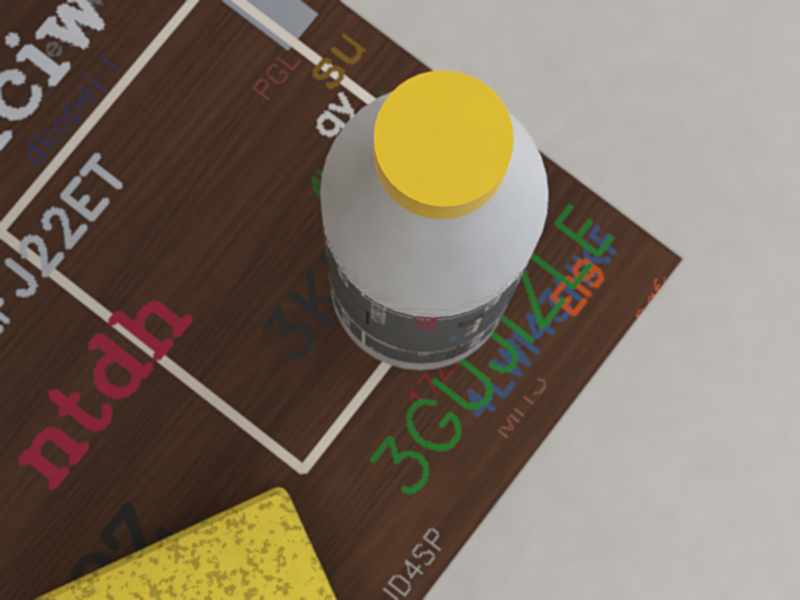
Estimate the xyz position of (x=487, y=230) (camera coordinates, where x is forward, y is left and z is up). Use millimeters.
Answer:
(397, -20, 16)

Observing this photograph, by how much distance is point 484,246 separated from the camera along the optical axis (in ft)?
1.315

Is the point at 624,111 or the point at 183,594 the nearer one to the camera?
the point at 183,594

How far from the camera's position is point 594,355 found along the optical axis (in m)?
0.536

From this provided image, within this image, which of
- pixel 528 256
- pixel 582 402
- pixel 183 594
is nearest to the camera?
pixel 528 256

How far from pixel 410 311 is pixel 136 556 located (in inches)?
4.92

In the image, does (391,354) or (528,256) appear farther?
(391,354)

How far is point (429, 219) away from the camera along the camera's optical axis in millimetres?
387

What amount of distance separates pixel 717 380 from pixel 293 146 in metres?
0.924

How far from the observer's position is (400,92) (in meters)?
0.371

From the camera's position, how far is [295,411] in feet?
1.742

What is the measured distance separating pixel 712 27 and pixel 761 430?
343 mm

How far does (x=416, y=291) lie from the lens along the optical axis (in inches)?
16.21

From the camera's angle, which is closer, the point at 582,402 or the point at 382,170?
the point at 382,170

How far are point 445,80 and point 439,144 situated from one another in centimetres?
1.4

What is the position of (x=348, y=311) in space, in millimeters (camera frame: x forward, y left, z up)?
(487, 14, -3)

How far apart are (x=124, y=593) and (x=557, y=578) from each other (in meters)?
0.925

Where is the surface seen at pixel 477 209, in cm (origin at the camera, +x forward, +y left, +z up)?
(38.1, -1.7, 2.0)

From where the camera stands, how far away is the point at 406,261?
40.3cm

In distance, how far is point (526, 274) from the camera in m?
0.540

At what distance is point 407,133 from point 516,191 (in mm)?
41

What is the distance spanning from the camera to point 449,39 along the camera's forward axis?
145.8 centimetres

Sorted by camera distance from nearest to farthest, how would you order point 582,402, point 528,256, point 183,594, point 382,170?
point 382,170, point 528,256, point 183,594, point 582,402
